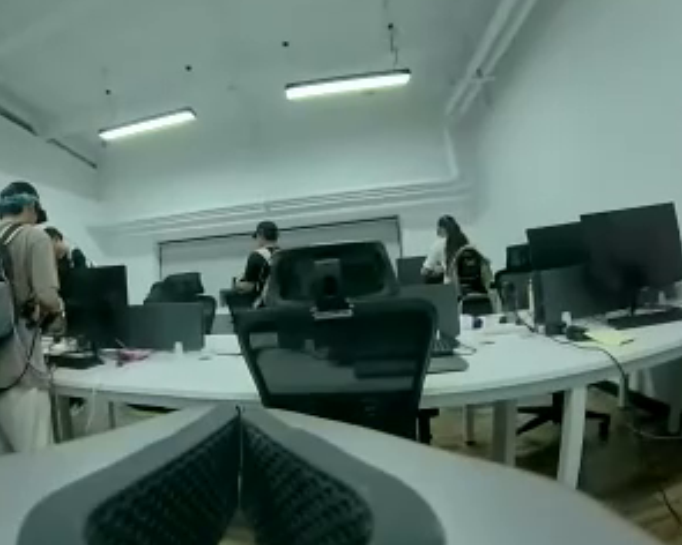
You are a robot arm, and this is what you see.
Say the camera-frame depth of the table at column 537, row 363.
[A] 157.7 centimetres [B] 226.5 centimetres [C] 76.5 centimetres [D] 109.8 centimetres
D
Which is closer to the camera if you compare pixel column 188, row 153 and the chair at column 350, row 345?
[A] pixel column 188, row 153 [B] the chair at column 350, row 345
B
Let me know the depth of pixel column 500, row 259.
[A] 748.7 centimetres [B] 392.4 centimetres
B
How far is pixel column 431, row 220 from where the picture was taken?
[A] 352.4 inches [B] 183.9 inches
B
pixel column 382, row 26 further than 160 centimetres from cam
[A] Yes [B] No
A
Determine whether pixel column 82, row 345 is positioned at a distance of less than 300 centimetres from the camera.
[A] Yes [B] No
A
